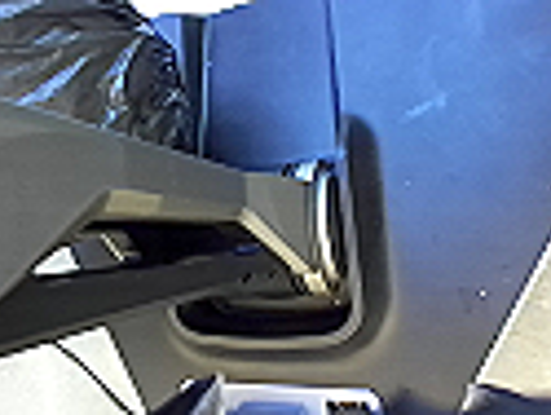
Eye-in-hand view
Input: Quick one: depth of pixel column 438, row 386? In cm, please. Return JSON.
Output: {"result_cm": 34.4}
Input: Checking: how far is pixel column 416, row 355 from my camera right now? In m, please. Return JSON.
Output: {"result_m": 0.353}
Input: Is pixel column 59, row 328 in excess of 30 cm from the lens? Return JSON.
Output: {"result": false}
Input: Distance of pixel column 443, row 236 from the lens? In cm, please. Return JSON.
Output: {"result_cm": 35.9}
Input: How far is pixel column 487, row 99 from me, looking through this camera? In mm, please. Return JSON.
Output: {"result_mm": 365}
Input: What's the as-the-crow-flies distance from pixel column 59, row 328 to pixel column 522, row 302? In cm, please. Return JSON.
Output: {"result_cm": 33.7}
